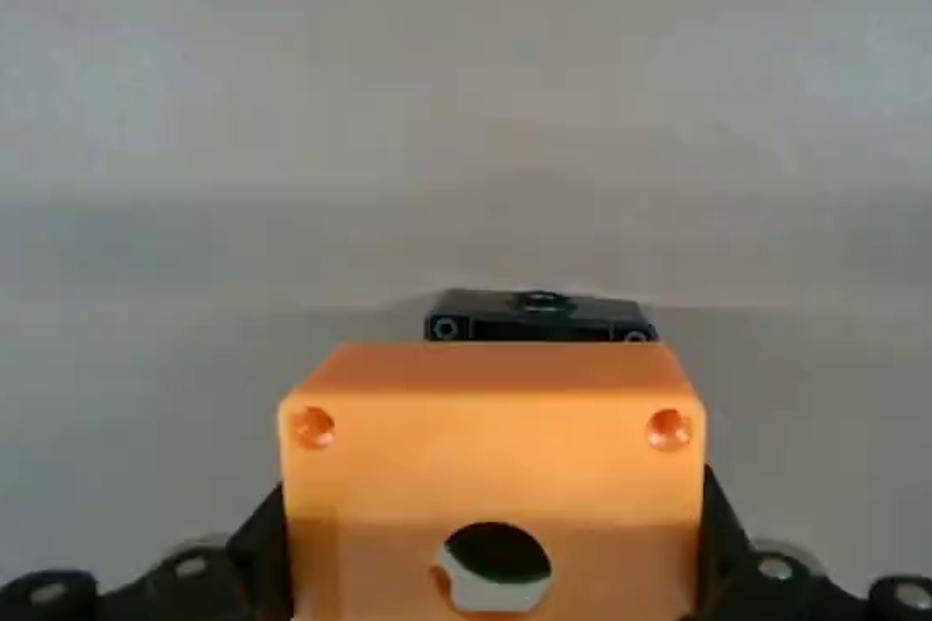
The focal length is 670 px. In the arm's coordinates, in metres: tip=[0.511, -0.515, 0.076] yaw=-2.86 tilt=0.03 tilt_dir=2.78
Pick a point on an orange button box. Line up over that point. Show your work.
Orange button box: at (492, 480)
Going straight down, the gripper lands at: (507, 479)
Gap right in the image ≈ -0.001 m
Gap up in the image ≈ 0.019 m
Image right, in the arm's axes = (cos(yaw), sin(yaw)) = (cos(-2.86), sin(-2.86)) = (-0.961, -0.278)
Image up, in the arm's axes = (-sin(yaw), cos(yaw)) = (0.278, -0.961)
Move = gap right * image right + gap up * image up = -0.001 * (-0.961, -0.278) + 0.019 * (0.278, -0.961) = (0.006, -0.018) m
New position = tip + move = (0.511, -0.515) + (0.006, -0.018) = (0.517, -0.533) m
Distance to move = sqrt(0.006^2 + (-0.018)^2) = 0.019 m
Lined up already (within 0.02 m)? 0.019 < 0.02, so yes
